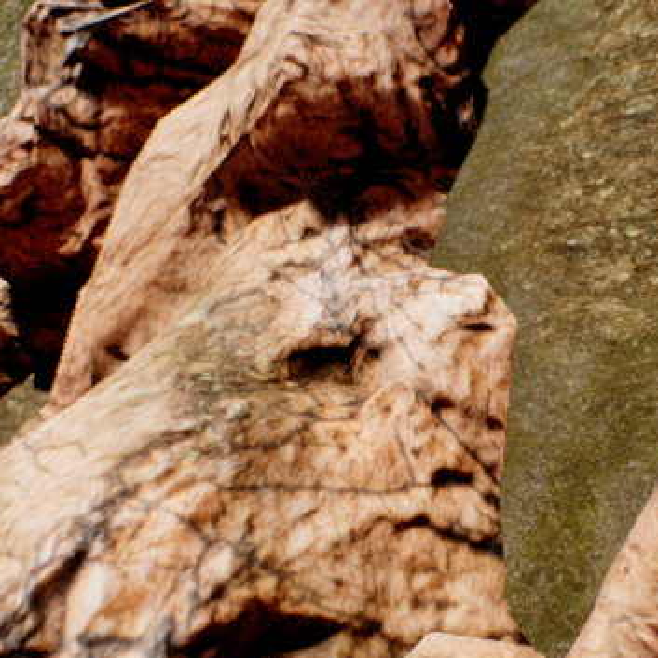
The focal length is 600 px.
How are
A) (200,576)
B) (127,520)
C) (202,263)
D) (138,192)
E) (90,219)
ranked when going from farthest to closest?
(90,219), (138,192), (202,263), (127,520), (200,576)

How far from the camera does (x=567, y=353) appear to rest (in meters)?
10.3

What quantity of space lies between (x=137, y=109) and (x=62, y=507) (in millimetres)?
16865

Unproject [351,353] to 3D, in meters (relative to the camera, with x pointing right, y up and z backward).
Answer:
(0.54, -0.50, -12.35)

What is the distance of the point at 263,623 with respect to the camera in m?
8.42

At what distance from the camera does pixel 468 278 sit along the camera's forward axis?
12.1m

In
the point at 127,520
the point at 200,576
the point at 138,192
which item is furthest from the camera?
the point at 138,192

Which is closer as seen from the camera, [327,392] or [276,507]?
[276,507]

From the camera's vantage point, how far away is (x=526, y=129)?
41.7ft

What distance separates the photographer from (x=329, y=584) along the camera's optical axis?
8.88 meters

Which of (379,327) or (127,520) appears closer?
(127,520)

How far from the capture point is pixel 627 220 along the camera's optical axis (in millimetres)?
10394

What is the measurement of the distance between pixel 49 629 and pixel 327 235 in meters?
8.86

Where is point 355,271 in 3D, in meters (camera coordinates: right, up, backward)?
(0.65, 1.24, -12.86)

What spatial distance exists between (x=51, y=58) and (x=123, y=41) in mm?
3308

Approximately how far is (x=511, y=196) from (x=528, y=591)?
25.3 feet

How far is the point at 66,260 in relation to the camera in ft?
76.8

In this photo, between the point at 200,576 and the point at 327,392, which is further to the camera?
the point at 327,392

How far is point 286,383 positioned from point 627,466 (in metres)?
6.14

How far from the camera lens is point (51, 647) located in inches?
320

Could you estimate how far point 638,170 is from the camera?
10.6 m

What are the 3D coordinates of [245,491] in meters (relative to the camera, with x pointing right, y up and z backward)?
(-1.18, -2.43, -9.23)

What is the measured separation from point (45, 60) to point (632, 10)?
67.8 feet
